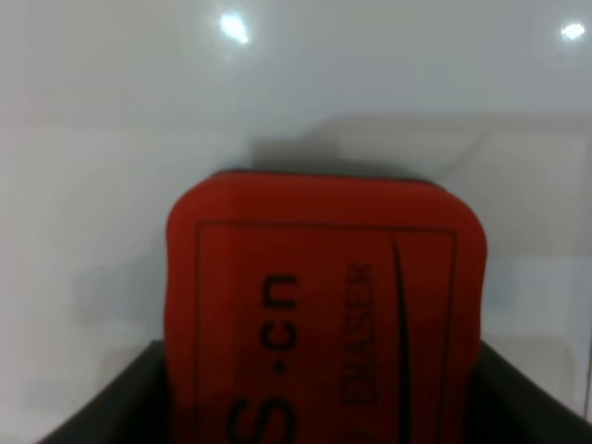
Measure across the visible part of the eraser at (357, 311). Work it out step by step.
True span: about 5.4 cm
Edges: (165, 305), (479, 315)
Span in pixels = sqrt((479 - 165)^2 + (315 - 305)^2) = 314 px
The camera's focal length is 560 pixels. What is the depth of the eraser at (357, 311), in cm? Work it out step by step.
Distance = focal length * true span / span in pixels = 560 * 5.4 / 314 = 9.6 cm
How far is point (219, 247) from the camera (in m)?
0.095
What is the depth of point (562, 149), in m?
0.136
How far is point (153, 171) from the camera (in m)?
0.132
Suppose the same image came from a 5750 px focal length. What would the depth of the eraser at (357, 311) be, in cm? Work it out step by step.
Distance = focal length * true span / span in pixels = 5750 * 5.4 / 314 = 98.9 cm
